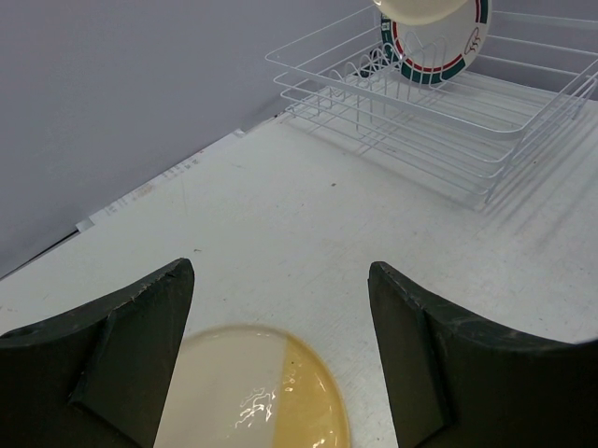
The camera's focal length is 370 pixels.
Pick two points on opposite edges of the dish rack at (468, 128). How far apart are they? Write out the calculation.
Actual span ~ 48.1 cm
Edges: (284, 87), (575, 115)
Apparent span = sqrt((575 - 284)**2 + (115 - 87)**2) = 292 px
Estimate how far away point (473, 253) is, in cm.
40.0
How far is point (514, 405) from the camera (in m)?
0.06
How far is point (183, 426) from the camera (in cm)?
32.3
